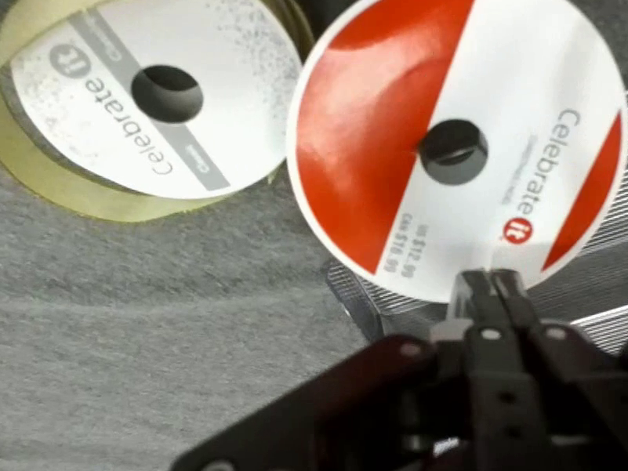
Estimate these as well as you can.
What depth would a depth sensor at the camera report for the spot at x=608, y=323, in cm? Answer: 26.1
Guess how far the cream ribbon spool at x=107, y=67 is from the lens. Use cm. Answer: 17.3
Please report the distance between the lens and the spot at x=130, y=101. Use cm. Answer: 18.2
Of the spot at x=65, y=414 and the spot at x=41, y=7, which one is farther from the camera? Answer: spot at x=65, y=414
Depth to the spot at x=197, y=96, please. Use cm. Answer: 18.7
Tell me the distance between the camera and the spot at x=503, y=96. Use cm. Answer: 15.2
So how far away from us is the spot at x=341, y=179 in this picture, in cm? Answer: 16.8
